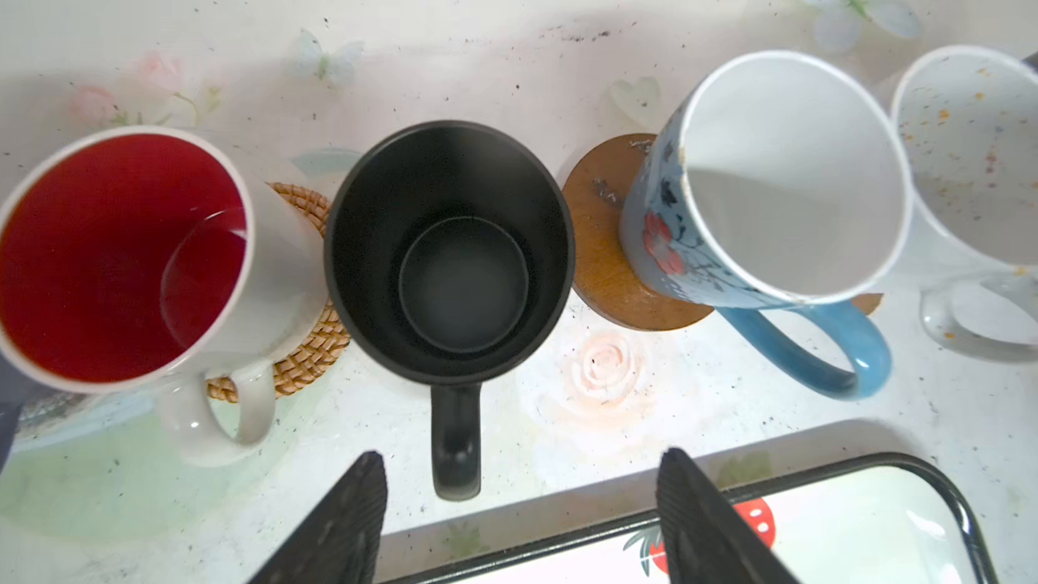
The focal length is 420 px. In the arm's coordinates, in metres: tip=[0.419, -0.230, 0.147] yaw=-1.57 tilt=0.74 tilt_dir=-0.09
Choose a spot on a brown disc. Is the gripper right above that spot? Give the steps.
Brown disc: pixel (597, 241)
Going straight down, the gripper lands at: (499, 414)
Error right in the image ≈ 0.053 m
Error up in the image ≈ 0.086 m
Image right, in the arm's axes = (cos(yaw), sin(yaw)) = (cos(-1.57), sin(-1.57)) = (0.001, -1.000)
Image up, in the arm's axes = (-sin(yaw), cos(yaw)) = (1.000, 0.001)
Move = error right × image right + error up × image up = 0.053 × (0.001, -1.000) + 0.086 × (1.000, 0.001) = (0.086, -0.053) m
Target = tip + move = (0.419, -0.230) + (0.086, -0.053) = (0.505, -0.283) m
Length of the move = √(0.086² + (-0.053)²) = 0.101 m
Lined up (within 0.02 m)? 0.101 ≥ 0.02, so no
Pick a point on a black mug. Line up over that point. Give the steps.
Black mug: pixel (449, 241)
Going straight down, the gripper lands at: (499, 414)
Error right in the image ≈ -0.029 m
Error up in the image ≈ 0.085 m
Image right, in the arm's axes = (cos(yaw), sin(yaw)) = (cos(-1.57), sin(-1.57)) = (0.001, -1.000)
Image up, in the arm's axes = (-sin(yaw), cos(yaw)) = (1.000, 0.001)
Move = error right × image right + error up × image up = -0.029 × (0.001, -1.000) + 0.085 × (1.000, 0.001) = (0.085, 0.029) m
Target = tip + move = (0.419, -0.230) + (0.085, 0.029) = (0.504, -0.201) m
Length of the move = √(0.085² + 0.029²) = 0.090 m
Lined up already (within 0.02 m)? 0.090 ≥ 0.02, so no
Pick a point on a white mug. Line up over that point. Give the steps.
White mug: pixel (116, 253)
Going straight down, the gripper lands at: (499, 414)
Error right in the image ≈ -0.162 m
Error up in the image ≈ 0.066 m
Image right, in the arm's axes = (cos(yaw), sin(yaw)) = (cos(-1.57), sin(-1.57)) = (0.001, -1.000)
Image up, in the arm's axes = (-sin(yaw), cos(yaw)) = (1.000, 0.001)
Move = error right × image right + error up × image up = -0.162 × (0.001, -1.000) + 0.066 × (1.000, 0.001) = (0.066, 0.162) m
Target = tip + move = (0.419, -0.230) + (0.066, 0.162) = (0.485, -0.068) m
Length of the move = √(0.066² + 0.162²) = 0.175 m
Lined up already (within 0.02 m)? 0.175 ≥ 0.02, so no
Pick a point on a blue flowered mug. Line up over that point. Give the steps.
Blue flowered mug: pixel (659, 241)
Going straight down, the gripper lands at: (499, 414)
Error right in the image ≈ 0.056 m
Error up in the image ≈ 0.065 m
Image right, in the arm's axes = (cos(yaw), sin(yaw)) = (cos(-1.57), sin(-1.57)) = (0.001, -1.000)
Image up, in the arm's axes = (-sin(yaw), cos(yaw)) = (1.000, 0.001)
Move = error right × image right + error up × image up = 0.056 × (0.001, -1.000) + 0.065 × (1.000, 0.001) = (0.065, -0.056) m
Target = tip + move = (0.419, -0.230) + (0.065, -0.056) = (0.484, -0.286) m
Length of the move = √(0.065² + (-0.056)²) = 0.086 m
Lined up already (within 0.02 m)? 0.086 ≥ 0.02, so no
